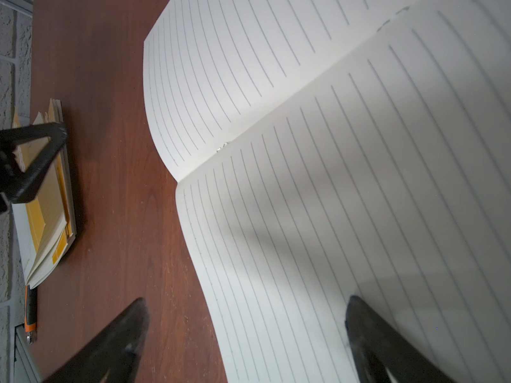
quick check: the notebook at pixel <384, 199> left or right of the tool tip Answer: Right
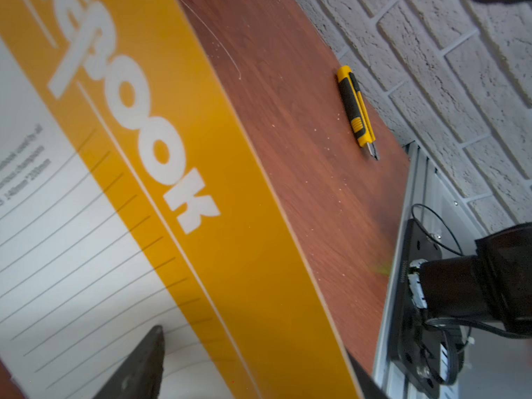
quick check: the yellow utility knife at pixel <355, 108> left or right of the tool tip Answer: Right
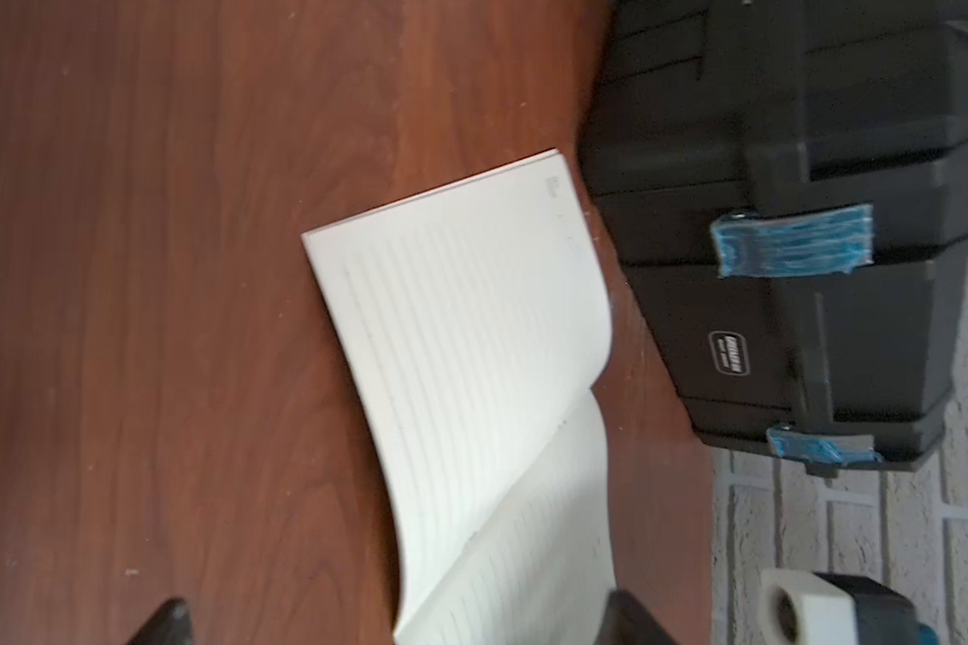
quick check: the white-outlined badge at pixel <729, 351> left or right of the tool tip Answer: Right
